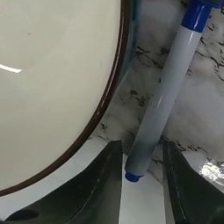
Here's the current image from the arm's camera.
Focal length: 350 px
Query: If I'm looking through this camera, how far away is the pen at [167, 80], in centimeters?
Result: Its depth is about 13.6 cm.
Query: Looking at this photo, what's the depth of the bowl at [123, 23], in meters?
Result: It's 0.075 m away.
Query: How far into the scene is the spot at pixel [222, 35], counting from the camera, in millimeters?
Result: Approximately 131 mm.
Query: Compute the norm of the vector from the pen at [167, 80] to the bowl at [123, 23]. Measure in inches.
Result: Roughly 2.5 in in a straight line.
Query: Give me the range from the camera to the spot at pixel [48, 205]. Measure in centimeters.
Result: Looks like 8.4 cm.
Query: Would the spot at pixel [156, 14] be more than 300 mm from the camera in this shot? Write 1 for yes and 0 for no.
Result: 0
